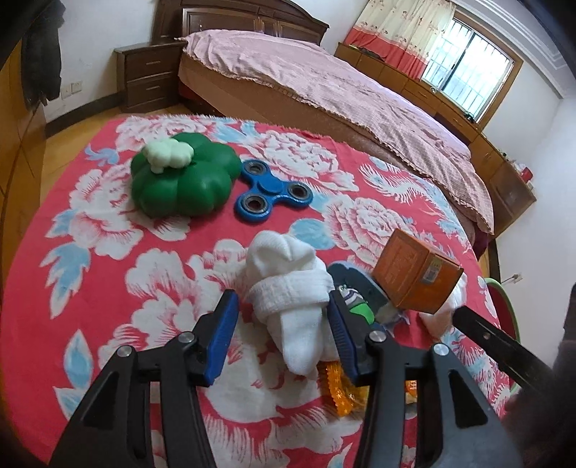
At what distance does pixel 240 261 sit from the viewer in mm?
147

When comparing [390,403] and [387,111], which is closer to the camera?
[390,403]

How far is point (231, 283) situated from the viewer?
5.34 inches

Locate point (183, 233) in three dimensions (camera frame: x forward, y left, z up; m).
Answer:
(0.145, 0.072, 0.003)

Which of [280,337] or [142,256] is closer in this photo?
[280,337]

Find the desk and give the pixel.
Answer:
[89,273]

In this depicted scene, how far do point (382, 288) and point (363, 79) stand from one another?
198.8 cm

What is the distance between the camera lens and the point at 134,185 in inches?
5.11

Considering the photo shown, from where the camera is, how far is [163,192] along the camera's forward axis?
131 millimetres

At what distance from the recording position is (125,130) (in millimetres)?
192

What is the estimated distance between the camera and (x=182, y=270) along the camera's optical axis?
0.130m

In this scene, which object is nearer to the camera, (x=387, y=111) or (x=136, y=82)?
(x=387, y=111)

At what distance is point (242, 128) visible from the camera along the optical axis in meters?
0.248

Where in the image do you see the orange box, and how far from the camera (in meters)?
(414, 273), 0.123 meters

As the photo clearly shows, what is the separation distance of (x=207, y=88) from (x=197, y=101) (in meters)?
0.175

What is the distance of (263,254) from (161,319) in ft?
0.239

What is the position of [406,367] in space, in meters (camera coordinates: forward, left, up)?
(0.062, -0.044, -0.048)

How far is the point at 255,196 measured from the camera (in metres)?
0.176

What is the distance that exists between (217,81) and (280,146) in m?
1.041
